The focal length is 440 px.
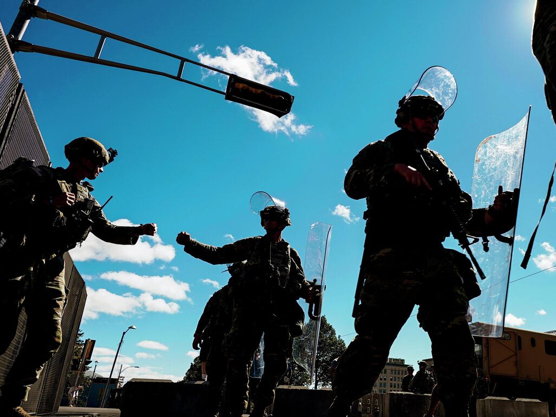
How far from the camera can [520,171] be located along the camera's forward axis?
254 centimetres

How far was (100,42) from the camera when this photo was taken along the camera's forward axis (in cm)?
728

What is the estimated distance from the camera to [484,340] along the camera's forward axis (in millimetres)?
12512

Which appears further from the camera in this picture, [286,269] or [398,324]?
[286,269]

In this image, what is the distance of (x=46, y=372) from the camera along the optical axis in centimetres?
833

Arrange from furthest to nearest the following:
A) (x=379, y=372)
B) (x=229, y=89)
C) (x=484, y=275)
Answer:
1. (x=229, y=89)
2. (x=484, y=275)
3. (x=379, y=372)

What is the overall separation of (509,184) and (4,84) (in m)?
4.39

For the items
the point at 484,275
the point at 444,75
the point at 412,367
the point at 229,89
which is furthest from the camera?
the point at 412,367

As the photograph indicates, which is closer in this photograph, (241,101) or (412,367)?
(241,101)

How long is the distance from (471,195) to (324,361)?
52.6m

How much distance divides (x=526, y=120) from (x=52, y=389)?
9.42 m

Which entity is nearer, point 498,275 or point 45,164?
point 498,275

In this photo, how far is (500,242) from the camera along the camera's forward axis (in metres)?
2.73

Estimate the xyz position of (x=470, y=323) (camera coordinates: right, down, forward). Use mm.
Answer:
(1313, 785, 2766)

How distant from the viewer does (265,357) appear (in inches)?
195

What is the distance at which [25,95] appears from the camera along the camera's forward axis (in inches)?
194

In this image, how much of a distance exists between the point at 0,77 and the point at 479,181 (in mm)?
4205

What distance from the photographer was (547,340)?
43.1ft

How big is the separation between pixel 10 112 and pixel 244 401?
11.4 feet

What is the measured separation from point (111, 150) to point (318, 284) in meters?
3.51

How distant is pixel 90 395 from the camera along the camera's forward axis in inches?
2086

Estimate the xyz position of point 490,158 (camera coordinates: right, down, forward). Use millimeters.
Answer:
(1635, -384, 3099)

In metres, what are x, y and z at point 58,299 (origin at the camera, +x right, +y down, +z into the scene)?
(-1.61, 0.70, 3.83)
